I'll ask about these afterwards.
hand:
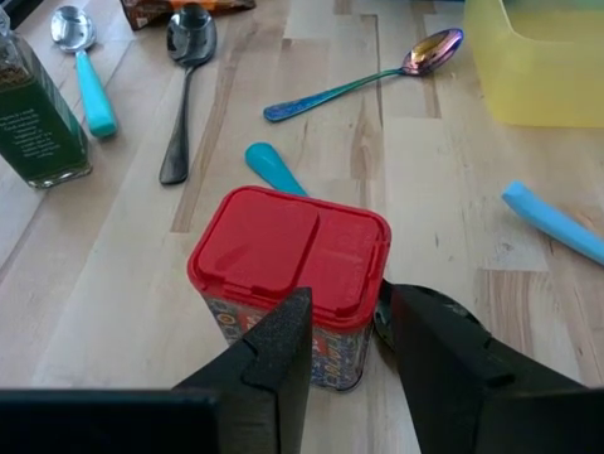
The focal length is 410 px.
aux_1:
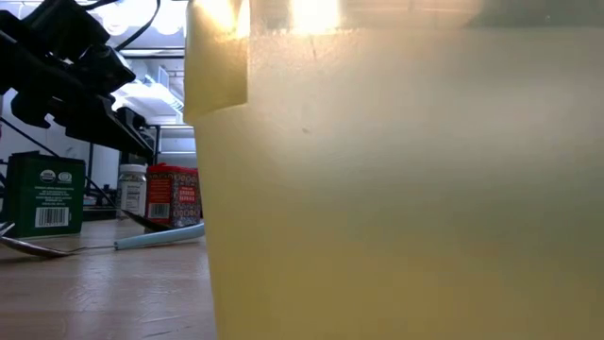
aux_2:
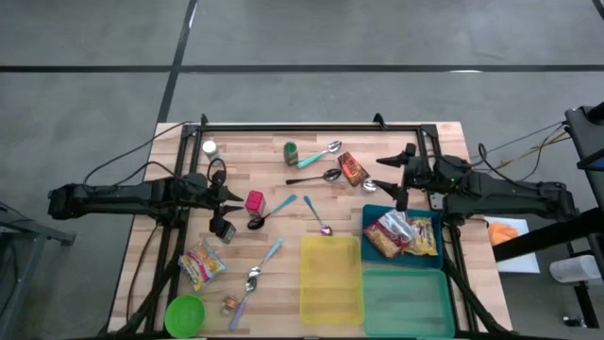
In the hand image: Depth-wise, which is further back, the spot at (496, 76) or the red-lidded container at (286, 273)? The spot at (496, 76).
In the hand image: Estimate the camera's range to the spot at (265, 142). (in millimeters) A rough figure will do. Roughly 293 millimetres.
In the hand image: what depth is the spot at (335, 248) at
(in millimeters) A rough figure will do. Roughly 139 millimetres.
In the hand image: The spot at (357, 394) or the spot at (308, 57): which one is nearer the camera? The spot at (357, 394).
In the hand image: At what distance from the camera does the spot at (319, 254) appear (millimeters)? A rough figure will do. Roughly 138 millimetres.
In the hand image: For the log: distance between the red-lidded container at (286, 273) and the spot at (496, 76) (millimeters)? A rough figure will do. Roughly 231 millimetres.
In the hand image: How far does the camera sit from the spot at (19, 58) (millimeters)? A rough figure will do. Roughly 224 millimetres.
